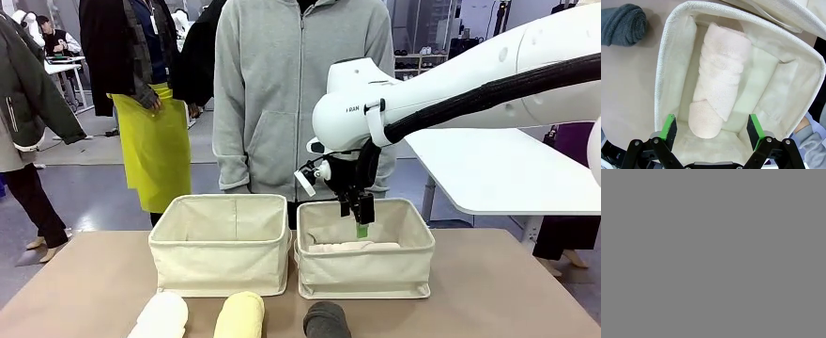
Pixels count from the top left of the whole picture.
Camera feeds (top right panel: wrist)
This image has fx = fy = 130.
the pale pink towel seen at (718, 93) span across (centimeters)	6.7
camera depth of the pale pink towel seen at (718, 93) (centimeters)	19.7
